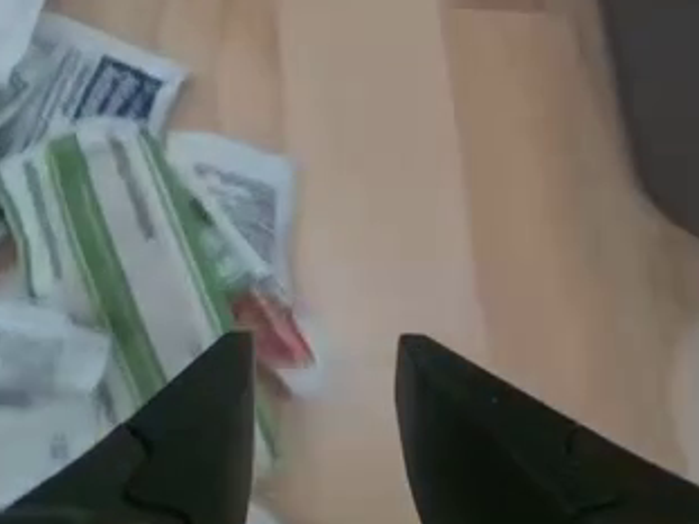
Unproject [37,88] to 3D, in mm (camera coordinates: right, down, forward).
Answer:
(-70, -39, 154)

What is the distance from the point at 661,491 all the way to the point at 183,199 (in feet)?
0.377

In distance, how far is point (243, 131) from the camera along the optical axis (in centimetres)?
17.1

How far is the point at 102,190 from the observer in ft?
0.489

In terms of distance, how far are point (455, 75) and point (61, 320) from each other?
113 mm

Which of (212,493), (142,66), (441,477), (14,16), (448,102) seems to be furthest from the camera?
(448,102)

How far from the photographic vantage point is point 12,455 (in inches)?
5.36

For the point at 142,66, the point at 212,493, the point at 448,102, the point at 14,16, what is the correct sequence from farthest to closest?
the point at 448,102 → the point at 142,66 → the point at 14,16 → the point at 212,493

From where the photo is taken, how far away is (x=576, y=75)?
19.7 cm

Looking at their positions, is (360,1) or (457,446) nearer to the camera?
(457,446)

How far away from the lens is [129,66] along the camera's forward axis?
165 millimetres

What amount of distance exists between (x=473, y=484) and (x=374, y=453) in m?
0.084

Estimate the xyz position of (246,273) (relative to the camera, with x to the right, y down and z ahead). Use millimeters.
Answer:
(-23, 2, 161)

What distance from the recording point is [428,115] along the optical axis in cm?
18.4

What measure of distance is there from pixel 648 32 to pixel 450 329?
98mm

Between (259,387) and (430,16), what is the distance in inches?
4.11

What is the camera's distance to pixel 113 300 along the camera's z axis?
0.481 feet

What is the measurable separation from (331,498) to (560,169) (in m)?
0.098

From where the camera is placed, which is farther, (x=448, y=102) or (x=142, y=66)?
(x=448, y=102)

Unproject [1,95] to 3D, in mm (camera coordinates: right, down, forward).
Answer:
(-74, -36, 147)

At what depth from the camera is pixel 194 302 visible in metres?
0.154

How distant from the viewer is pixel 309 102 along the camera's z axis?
6.97 inches

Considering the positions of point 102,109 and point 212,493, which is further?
point 102,109
